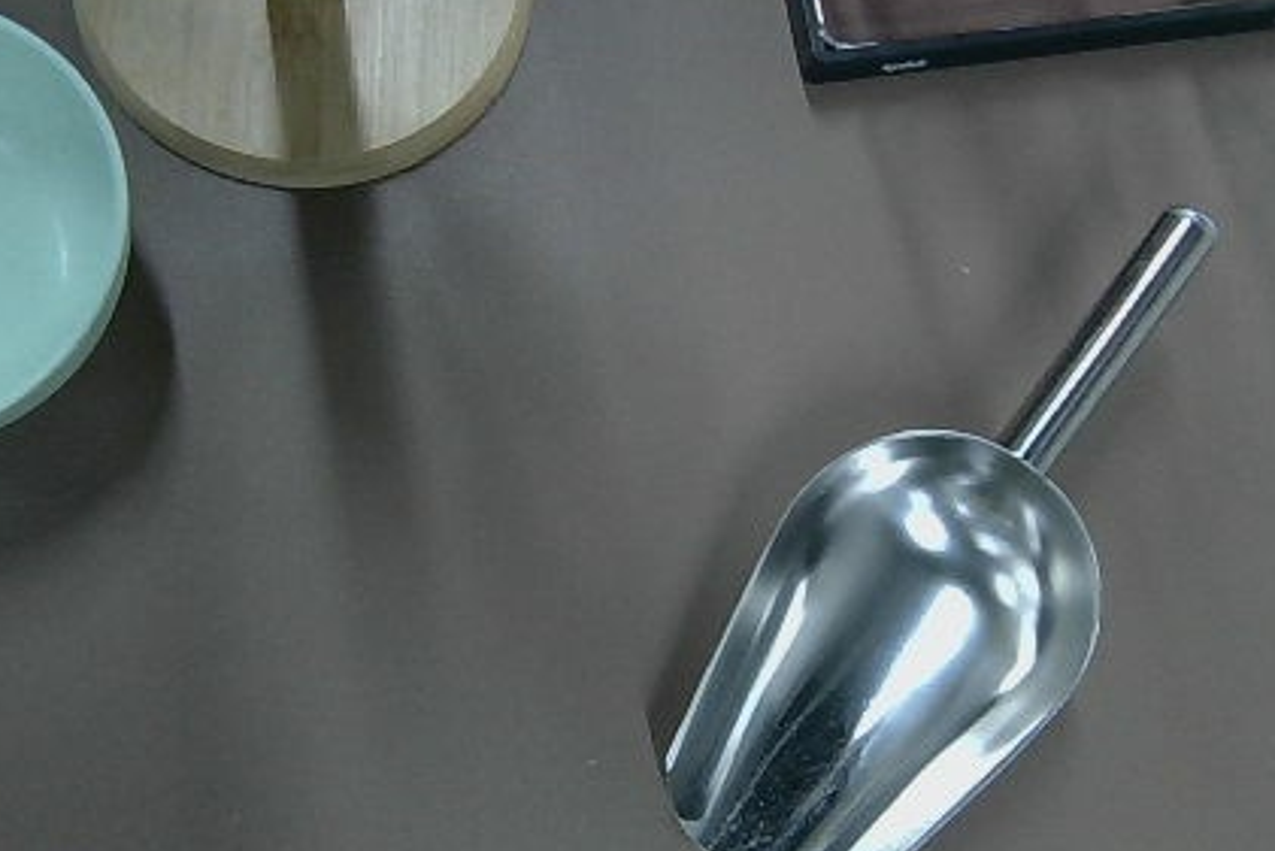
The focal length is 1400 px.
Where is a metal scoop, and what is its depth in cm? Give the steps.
Location: (916, 619)
Endpoints: (827, 467), (1097, 611)
Span in pixels = sqrt((1097 - 827)^2 + (611 - 467)^2) = 306 px
True span ≈ 8.8 cm
Distance from the camera = focal length * true span / span in pixels = 1400 * 8.8 / 306 = 40.3 cm
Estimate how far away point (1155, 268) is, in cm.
41.8
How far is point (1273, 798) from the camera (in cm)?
44.3
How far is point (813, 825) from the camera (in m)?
0.411
